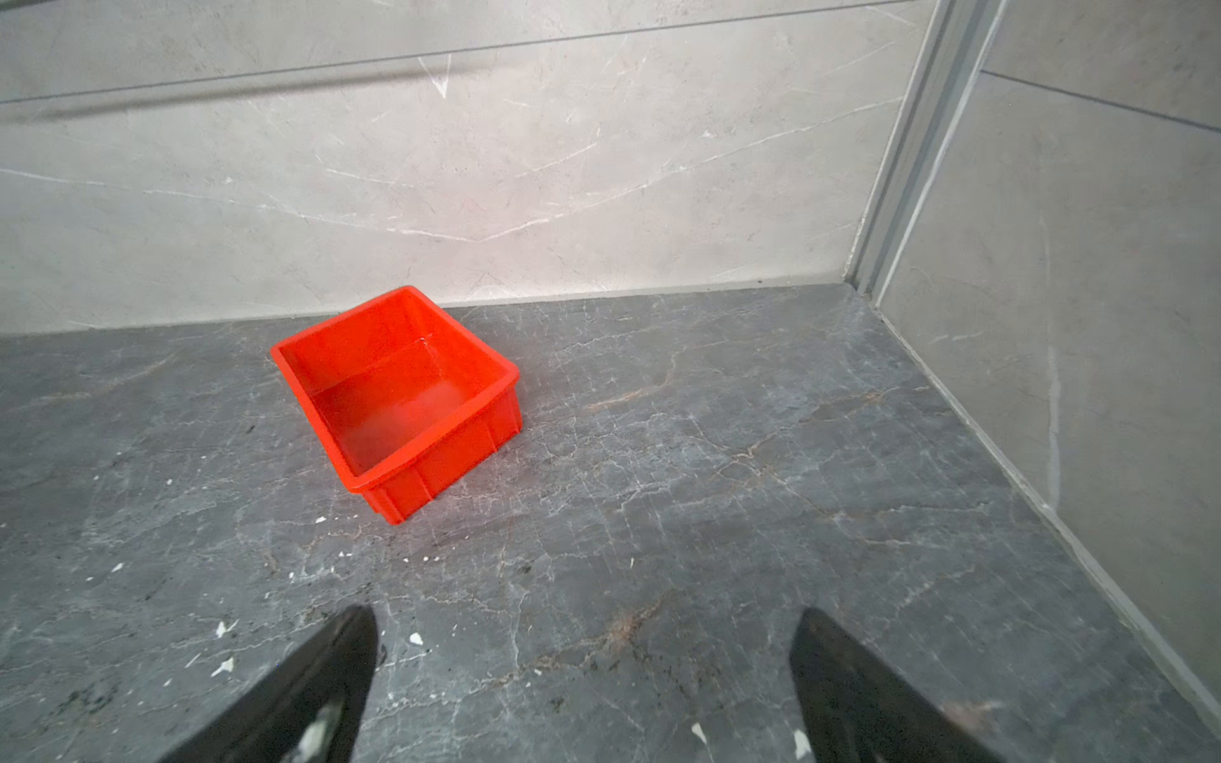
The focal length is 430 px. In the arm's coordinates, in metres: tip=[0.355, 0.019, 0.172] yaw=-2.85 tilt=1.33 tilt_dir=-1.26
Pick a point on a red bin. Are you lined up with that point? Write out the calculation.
Red bin: pixel (404, 393)
Where the gripper would land if it went straight down: below the picture
Gap right in the picture: about -0.178 m
Gap up in the picture: about 0.252 m
Picture right, in the arm's axes = (cos(yaw), sin(yaw)) = (cos(-2.85), sin(-2.85)) = (-0.958, -0.287)
Picture up, in the arm's axes = (-sin(yaw), cos(yaw)) = (0.287, -0.958)
Move = gap right * picture right + gap up * picture up = -0.178 * (-0.958, -0.287) + 0.252 * (0.287, -0.958) = (0.243, -0.190) m
Target = tip + move = (0.355, 0.019) + (0.243, -0.190) = (0.598, -0.171) m
Distance to move = sqrt(0.243^2 + (-0.190)^2) = 0.308 m
Lined up (within 0.02 m)? 0.308 >= 0.02, so no
